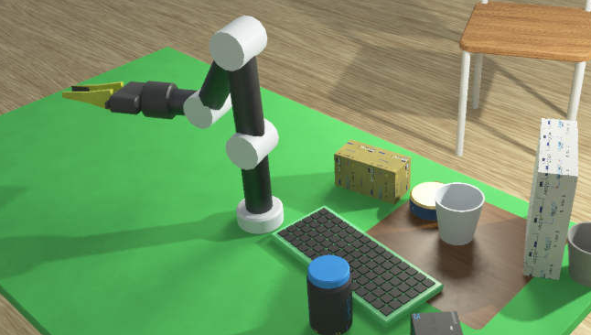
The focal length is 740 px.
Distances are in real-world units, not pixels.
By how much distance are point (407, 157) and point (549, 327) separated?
16.77 inches

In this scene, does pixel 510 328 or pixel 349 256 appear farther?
pixel 349 256

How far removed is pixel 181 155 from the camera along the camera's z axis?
1622 millimetres

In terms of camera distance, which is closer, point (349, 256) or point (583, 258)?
point (583, 258)

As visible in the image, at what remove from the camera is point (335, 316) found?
1.12m

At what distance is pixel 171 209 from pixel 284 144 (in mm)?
310

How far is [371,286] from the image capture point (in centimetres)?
121.2

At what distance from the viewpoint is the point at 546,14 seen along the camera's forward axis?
2.74 metres

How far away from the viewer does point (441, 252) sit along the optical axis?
130.0cm

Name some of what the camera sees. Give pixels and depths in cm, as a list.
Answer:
- box (551, 198): 114.2 cm

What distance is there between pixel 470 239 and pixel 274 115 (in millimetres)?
611

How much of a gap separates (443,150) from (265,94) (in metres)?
1.22

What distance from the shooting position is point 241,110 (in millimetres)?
1250

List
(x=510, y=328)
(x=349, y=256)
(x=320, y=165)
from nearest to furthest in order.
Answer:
(x=510, y=328), (x=349, y=256), (x=320, y=165)

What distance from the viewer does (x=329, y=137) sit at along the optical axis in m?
1.65

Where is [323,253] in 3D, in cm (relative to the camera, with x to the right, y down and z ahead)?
(4.9, 14.9, 129.1)

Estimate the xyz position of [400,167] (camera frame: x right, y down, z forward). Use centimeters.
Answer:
(19.7, -0.1, 139.7)

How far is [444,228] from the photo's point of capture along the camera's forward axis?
1.30 meters
